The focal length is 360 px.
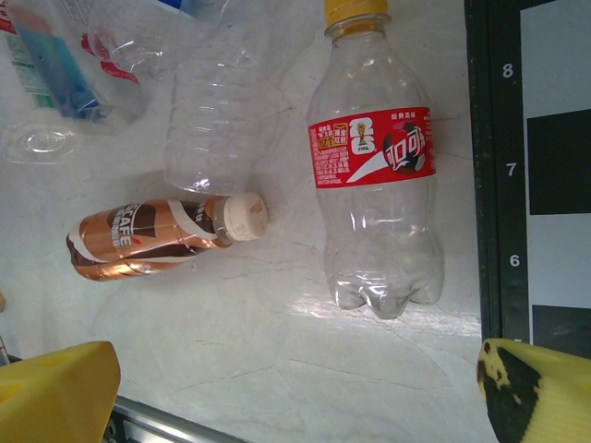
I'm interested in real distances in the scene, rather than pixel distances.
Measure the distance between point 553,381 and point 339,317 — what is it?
0.189 meters

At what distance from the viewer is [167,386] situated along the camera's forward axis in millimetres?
367

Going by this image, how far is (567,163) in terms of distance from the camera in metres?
0.140

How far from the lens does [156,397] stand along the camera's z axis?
1.247 feet

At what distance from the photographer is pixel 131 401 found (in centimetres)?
40.6

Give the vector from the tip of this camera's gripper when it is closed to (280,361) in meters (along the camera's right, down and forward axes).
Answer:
(-0.010, 0.075, 0.194)

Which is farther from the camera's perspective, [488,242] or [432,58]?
[432,58]

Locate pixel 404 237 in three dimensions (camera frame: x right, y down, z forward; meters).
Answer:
(0.053, 0.007, 0.170)

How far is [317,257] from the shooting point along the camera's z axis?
25.1cm

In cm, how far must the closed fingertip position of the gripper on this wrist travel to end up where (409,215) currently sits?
9.9

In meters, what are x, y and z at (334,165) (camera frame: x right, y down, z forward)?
(0.020, -0.026, 0.167)

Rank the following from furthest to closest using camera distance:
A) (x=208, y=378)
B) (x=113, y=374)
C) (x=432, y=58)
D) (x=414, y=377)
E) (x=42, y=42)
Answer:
1. (x=208, y=378)
2. (x=42, y=42)
3. (x=414, y=377)
4. (x=432, y=58)
5. (x=113, y=374)

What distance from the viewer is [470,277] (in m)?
0.205

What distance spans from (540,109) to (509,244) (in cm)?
5.6

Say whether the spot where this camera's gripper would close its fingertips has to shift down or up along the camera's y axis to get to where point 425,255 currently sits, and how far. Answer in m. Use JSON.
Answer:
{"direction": "up", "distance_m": 0.020}

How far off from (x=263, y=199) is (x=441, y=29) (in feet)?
0.491

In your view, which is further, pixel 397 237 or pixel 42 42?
pixel 42 42

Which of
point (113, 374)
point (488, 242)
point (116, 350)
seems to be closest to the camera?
point (113, 374)

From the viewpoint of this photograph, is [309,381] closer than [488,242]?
No

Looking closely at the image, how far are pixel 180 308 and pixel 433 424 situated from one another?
22.4 centimetres

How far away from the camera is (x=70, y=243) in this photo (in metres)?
0.283

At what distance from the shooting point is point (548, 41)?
0.136m

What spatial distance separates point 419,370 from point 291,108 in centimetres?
18.9

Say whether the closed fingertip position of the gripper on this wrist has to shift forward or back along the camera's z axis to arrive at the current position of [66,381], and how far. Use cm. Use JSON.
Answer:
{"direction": "back", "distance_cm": 1.9}

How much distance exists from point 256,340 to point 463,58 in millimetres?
241

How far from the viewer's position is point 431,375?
228mm

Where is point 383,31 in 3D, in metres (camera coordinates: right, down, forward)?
(0.045, -0.092, 0.174)
